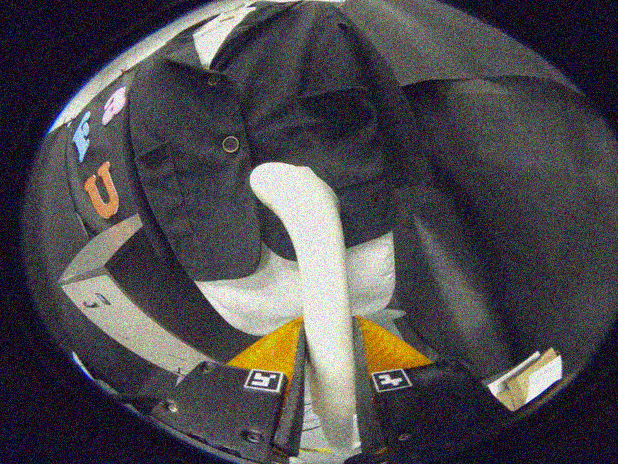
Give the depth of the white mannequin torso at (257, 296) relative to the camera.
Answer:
About 12.1 in.
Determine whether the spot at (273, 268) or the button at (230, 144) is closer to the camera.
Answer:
The button at (230, 144).
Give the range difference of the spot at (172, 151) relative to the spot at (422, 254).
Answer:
About -20.2 in.
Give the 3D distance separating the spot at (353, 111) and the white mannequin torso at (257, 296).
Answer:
About 13.0 in.
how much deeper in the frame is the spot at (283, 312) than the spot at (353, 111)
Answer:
About 4.4 in.
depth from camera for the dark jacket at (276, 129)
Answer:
About 8.7 in.
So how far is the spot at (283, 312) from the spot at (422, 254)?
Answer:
About 25.2 in.
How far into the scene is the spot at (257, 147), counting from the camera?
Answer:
About 9.0 in.
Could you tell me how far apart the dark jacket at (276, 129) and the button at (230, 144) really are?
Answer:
About 2.3 in.
